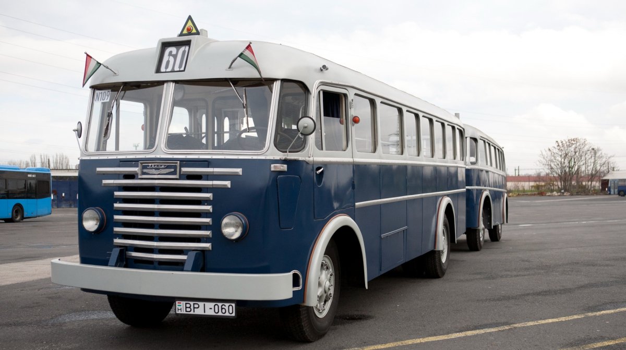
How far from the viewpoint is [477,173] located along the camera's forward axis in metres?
13.6

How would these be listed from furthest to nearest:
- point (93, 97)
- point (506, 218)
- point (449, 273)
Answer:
point (506, 218), point (449, 273), point (93, 97)

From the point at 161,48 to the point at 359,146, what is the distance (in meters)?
2.35

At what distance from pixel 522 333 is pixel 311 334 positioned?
2.19 meters

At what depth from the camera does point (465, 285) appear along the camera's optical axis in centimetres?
917

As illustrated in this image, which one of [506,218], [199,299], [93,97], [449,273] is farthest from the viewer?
[506,218]

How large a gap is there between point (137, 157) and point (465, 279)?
19.8 feet

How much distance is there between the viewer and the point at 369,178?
6941mm

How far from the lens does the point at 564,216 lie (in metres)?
28.0

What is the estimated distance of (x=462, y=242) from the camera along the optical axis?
53.6 ft

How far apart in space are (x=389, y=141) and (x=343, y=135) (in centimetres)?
154

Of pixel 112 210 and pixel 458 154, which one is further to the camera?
pixel 458 154

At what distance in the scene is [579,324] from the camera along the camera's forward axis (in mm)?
6434

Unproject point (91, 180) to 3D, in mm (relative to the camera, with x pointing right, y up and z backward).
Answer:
(-2088, -54, -5746)

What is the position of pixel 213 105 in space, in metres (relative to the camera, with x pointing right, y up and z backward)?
(-0.91, 0.63, -5.55)

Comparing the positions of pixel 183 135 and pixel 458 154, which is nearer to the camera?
pixel 183 135

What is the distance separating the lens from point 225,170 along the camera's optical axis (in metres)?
5.21

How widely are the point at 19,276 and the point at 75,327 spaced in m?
4.58

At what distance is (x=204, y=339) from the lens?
6055mm

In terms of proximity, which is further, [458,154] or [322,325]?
[458,154]

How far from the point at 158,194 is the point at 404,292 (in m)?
4.54

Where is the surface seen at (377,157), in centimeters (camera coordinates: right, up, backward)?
(76, 20, -721)

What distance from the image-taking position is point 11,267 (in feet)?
38.4
